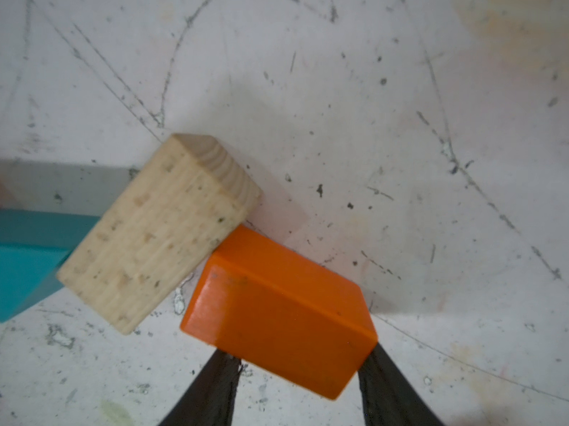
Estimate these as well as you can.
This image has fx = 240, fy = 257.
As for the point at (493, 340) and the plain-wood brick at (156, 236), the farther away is the point at (493, 340).
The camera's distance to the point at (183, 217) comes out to 0.071 metres.
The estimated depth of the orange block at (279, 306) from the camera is 0.076 metres.
